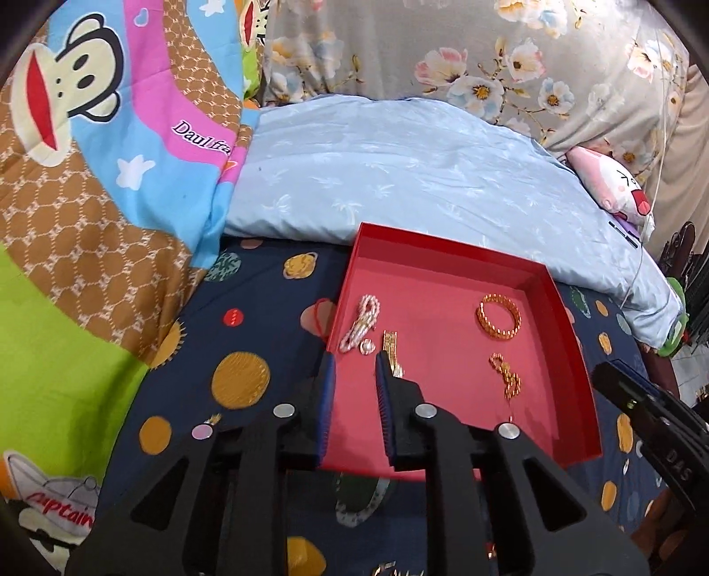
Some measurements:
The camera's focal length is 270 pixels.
Comparing how far the point at (471,181) and the point at (568,298) are from the camera, the farther is the point at (471,181).
The range from the camera to the point at (183,357) is 20.9 centimeters.
Relative to the camera, the point at (241,437) sits at a depth of 6.3 centimeters.
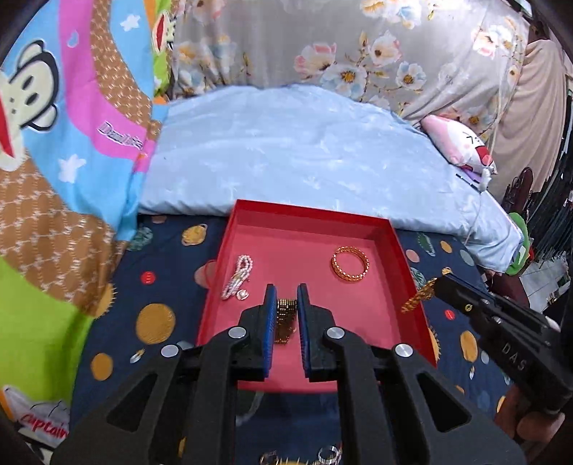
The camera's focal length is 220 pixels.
Comparing how far the point at (183,119) and the point at (398,229) are from the camera, the farther is the point at (183,119).
The range from the camera to the point at (378,135) is 72.7 centimeters.
Relative to the camera, the point at (160,302) sits at a depth of 22.9 centimeters.
